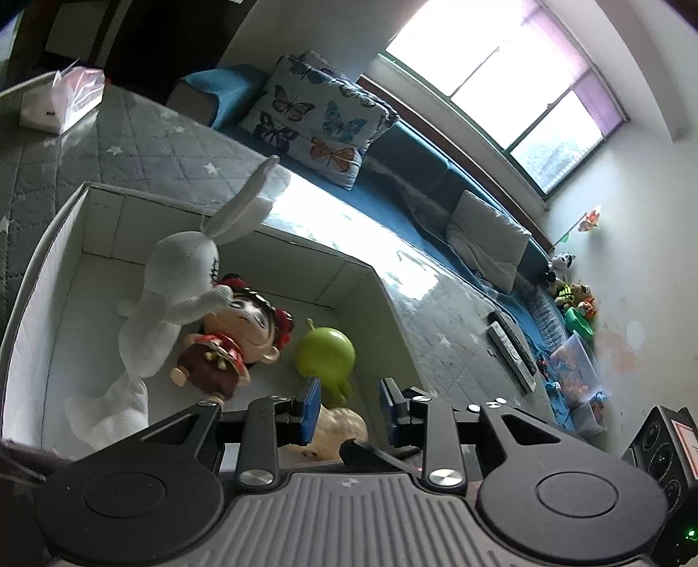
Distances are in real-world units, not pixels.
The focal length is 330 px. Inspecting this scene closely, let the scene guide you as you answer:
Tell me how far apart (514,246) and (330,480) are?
2128 mm

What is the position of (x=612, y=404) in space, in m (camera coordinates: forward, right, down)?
(1.445, 1.597, 0.604)

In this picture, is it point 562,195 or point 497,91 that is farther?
point 562,195

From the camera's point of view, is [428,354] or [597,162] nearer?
[428,354]

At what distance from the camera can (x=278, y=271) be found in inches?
11.51

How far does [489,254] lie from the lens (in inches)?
73.88

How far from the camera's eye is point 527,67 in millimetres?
1820

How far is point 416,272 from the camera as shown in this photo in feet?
1.793

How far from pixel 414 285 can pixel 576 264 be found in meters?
2.308

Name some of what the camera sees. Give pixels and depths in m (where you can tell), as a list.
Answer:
- white storage box (53, 262)
- tissue box (61, 105)
- white rabbit plush (175, 279): 0.168 m
- butterfly cushion (319, 122): 1.309 m
- tan peanut toy (340, 428): 0.212 m
- green alien toy (327, 349): 0.248 m

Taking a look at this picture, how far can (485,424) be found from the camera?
8.7 cm

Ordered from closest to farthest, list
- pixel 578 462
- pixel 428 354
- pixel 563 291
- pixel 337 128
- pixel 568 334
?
pixel 578 462, pixel 428 354, pixel 337 128, pixel 568 334, pixel 563 291

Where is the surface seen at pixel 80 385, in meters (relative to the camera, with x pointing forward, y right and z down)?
(0.148, -0.173, 0.050)

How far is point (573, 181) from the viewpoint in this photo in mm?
2354

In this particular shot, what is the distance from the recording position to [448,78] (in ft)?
6.544

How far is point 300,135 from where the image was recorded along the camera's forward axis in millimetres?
1305

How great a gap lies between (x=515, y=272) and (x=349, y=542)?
2.174 metres

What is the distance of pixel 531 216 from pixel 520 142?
0.691 m
